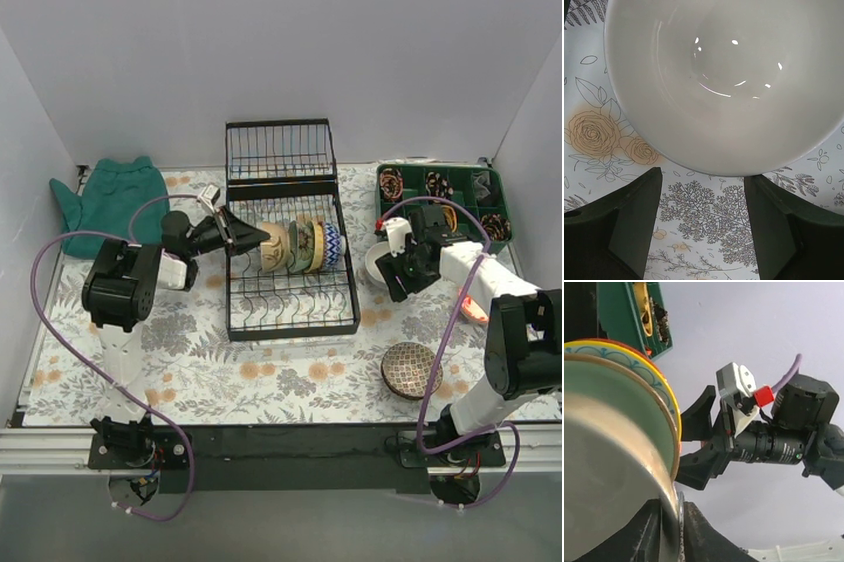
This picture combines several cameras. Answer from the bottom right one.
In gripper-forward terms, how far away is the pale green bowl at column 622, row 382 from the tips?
The remaining forward travel before the fingers are even with the pale green bowl at column 622, row 382 is 7.0 cm.
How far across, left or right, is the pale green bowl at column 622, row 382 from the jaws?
The horizontal offset in the image from the tool tip to the pale green bowl at column 622, row 382 is 2.7 cm to the left.
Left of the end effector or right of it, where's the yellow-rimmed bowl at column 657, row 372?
To line up with the yellow-rimmed bowl at column 657, row 372, the gripper must shift left.
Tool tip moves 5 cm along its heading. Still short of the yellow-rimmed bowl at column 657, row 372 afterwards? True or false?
true
